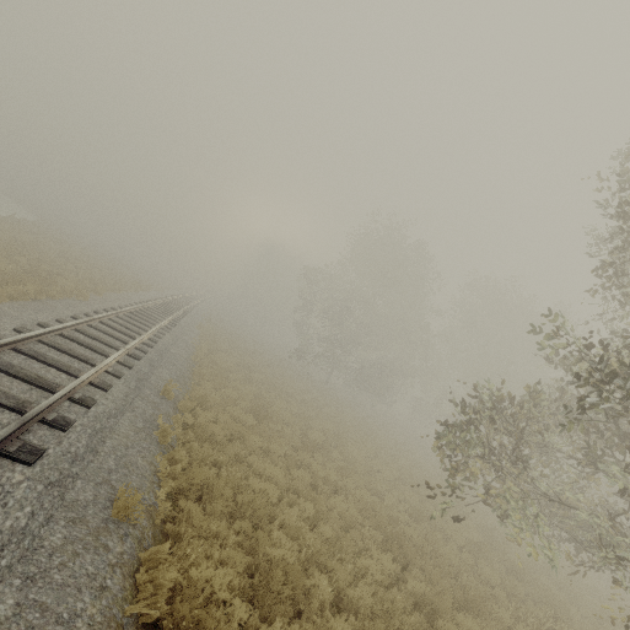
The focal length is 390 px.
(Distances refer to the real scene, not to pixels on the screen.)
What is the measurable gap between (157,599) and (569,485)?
1181cm

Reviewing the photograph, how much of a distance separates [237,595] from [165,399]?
6129 mm

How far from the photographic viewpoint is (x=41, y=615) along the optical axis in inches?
137

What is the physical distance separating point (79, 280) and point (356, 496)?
58.1ft

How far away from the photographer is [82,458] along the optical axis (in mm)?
6021

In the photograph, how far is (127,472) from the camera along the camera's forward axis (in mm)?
6378

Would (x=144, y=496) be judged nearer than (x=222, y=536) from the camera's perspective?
Yes

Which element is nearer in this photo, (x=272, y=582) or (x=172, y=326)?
(x=272, y=582)

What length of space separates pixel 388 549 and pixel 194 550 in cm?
639

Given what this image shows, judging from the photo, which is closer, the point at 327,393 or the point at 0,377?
the point at 0,377

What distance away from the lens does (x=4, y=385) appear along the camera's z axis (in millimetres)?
6728

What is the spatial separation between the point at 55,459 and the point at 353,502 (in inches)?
312

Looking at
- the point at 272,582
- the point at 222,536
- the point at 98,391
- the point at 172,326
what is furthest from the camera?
the point at 172,326

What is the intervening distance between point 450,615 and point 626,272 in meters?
7.85

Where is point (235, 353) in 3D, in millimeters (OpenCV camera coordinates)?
(-5294, 2647, 26350)

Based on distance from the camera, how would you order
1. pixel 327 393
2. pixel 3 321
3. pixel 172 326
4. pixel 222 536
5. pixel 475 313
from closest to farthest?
pixel 222 536 → pixel 3 321 → pixel 172 326 → pixel 327 393 → pixel 475 313

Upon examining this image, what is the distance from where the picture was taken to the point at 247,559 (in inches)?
250

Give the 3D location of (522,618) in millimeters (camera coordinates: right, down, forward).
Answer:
(5146, 7536, 9088)

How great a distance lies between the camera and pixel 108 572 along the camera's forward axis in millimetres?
4362

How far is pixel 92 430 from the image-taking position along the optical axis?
686 cm

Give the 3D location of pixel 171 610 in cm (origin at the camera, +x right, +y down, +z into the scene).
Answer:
(-174, 361, 462)
